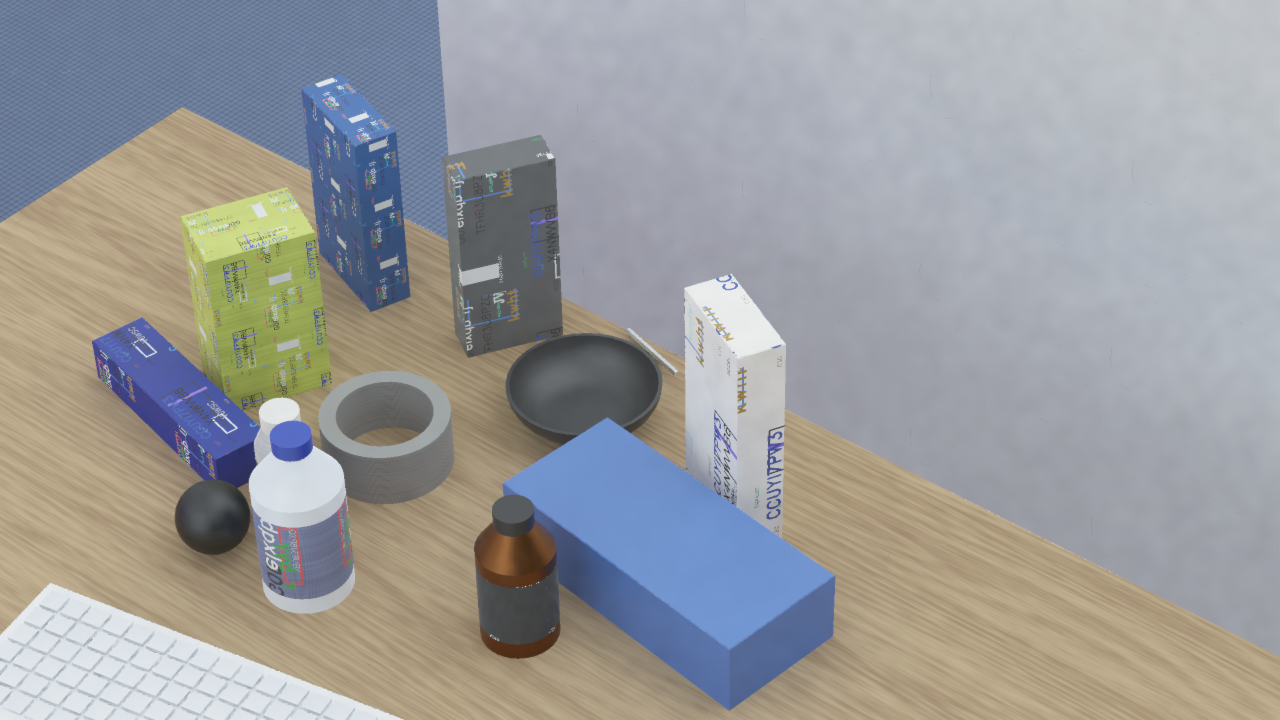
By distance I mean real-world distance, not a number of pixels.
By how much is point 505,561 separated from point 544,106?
92.4cm

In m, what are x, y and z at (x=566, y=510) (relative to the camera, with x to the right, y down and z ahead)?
(-0.054, 0.111, 2.125)

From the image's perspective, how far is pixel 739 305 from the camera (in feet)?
6.87

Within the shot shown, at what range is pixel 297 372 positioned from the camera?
231.2 cm

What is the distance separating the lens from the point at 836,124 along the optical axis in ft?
8.60

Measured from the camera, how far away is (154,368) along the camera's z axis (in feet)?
7.53

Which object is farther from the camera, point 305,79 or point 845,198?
point 305,79

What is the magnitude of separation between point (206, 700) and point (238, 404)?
33.0cm

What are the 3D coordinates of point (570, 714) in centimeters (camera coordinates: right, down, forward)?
(-4.9, 25.2, 205.5)

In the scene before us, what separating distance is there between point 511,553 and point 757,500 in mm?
210

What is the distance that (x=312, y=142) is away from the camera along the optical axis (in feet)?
7.81

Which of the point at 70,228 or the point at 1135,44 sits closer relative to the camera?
the point at 1135,44

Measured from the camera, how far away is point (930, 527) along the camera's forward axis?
2.20 metres

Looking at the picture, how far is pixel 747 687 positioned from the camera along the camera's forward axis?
2056mm

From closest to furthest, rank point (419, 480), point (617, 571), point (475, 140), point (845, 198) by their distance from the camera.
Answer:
point (617, 571)
point (419, 480)
point (845, 198)
point (475, 140)

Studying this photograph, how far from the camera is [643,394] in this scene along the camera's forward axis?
230.1 centimetres

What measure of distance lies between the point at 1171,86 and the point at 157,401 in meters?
0.85
